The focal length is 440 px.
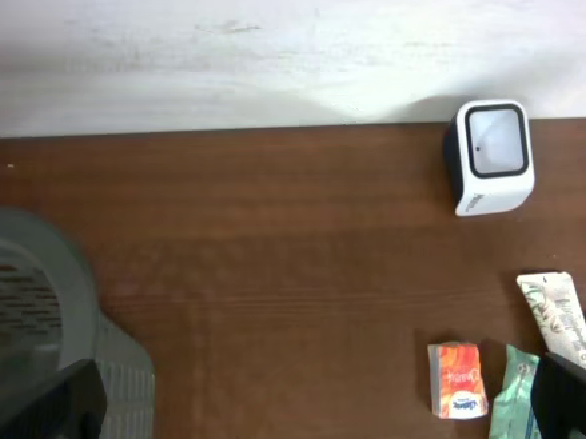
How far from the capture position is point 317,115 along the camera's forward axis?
0.581 metres

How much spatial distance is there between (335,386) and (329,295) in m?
0.102

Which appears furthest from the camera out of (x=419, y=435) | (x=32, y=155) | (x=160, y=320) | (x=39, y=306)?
(x=32, y=155)

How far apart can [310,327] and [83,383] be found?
1.399 ft

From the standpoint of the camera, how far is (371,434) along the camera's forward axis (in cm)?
45.8

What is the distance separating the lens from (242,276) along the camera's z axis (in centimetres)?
52.4

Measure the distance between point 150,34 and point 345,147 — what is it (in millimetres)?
272

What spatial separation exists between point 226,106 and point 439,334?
1.252ft

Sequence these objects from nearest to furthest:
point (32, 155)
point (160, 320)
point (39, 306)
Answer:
point (39, 306), point (160, 320), point (32, 155)

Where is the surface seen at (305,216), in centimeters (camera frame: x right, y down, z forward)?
(1.6, -0.3, 55.1)

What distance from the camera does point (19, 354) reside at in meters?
0.464

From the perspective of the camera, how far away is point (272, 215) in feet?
1.812

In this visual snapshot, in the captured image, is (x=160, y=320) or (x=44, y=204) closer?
(x=160, y=320)

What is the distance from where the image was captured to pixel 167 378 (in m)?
0.483

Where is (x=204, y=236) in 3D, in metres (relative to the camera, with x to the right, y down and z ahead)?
(-0.108, 0.022, 0.542)

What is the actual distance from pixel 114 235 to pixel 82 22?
0.789ft

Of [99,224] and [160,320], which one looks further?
[99,224]

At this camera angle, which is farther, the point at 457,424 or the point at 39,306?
the point at 457,424

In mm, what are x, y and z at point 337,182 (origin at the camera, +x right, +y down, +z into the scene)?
(59, -49, 569)

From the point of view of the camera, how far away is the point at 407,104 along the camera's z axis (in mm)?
565

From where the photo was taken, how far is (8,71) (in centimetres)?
48.0

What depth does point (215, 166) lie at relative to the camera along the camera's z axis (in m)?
0.578

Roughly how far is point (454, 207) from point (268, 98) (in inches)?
10.67
